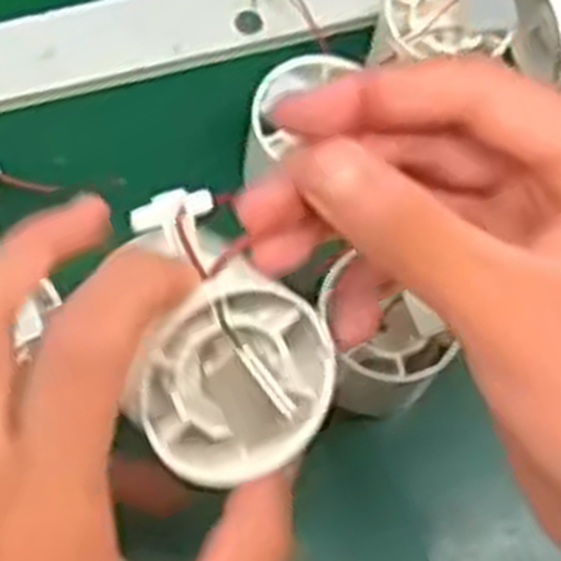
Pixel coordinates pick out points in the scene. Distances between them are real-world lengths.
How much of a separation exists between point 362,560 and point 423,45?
30.3cm

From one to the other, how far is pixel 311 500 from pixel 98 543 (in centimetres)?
40.7

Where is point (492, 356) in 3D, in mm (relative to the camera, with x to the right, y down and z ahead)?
(50, 18, 289)

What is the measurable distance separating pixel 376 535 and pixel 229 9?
301mm

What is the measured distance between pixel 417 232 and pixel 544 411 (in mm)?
52

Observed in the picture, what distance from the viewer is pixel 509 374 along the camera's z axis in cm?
29.0

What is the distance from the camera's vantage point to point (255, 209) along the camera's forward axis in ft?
1.00

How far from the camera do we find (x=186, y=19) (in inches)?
21.04

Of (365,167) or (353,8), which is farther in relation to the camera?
(353,8)

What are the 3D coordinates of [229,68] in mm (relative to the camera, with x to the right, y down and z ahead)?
(-23, -96, 529)

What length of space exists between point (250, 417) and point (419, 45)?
0.739 ft

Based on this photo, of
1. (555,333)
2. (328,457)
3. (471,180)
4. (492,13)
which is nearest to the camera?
(555,333)

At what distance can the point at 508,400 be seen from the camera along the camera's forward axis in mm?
292

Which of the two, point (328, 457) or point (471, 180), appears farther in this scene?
point (328, 457)

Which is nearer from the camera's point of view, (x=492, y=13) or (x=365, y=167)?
(x=365, y=167)

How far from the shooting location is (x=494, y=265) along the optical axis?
0.943 ft

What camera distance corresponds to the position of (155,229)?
312mm

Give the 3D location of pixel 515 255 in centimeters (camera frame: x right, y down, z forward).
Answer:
(5.6, -0.6, 28.9)

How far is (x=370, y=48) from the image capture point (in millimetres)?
522

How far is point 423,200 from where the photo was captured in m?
0.29

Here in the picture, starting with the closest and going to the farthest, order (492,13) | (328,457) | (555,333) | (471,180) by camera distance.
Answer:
(555,333) → (471,180) → (492,13) → (328,457)

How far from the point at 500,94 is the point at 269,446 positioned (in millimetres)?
109

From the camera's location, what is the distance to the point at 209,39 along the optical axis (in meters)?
0.54
